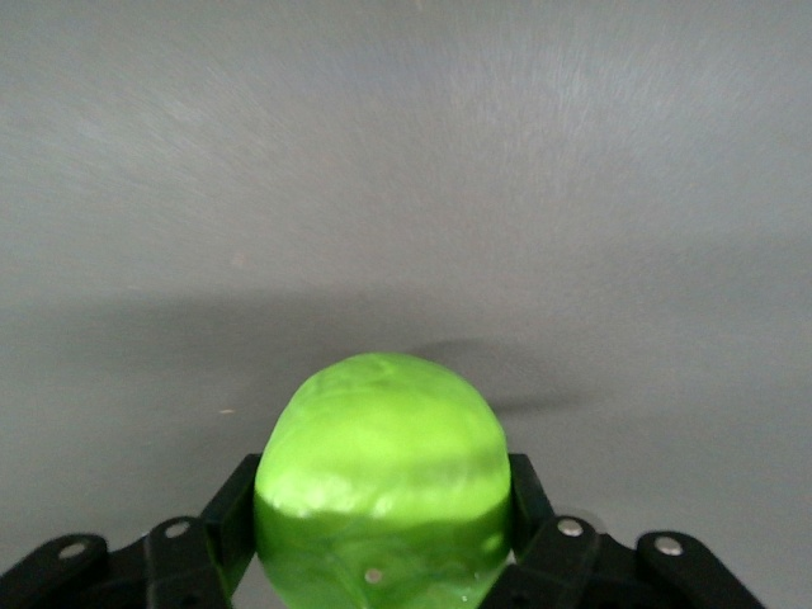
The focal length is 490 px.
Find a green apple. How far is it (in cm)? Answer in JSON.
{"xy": [382, 491], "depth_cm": 10.6}
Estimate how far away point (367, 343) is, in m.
0.185
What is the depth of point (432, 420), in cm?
11.5
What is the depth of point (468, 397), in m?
0.128
